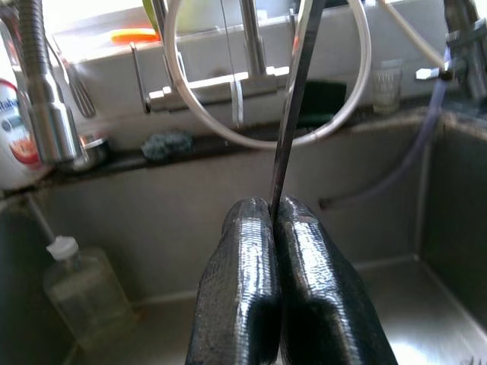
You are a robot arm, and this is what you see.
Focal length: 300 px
I need the width of the small cup at (388, 77). [cm] -> That'd be about 3.3 centimetres.
Next: overall length of the small cup at (388, 77). [cm] -> Around 6.9 centimetres long.
Let me know the depth of the metal utensil at (81, 98). [cm] -> 40.0 centimetres, roughly.
Q: distance between the metal utensil at (81, 98) and the small cup at (388, 77)? [cm] -> Roughly 39.6 centimetres in a straight line.
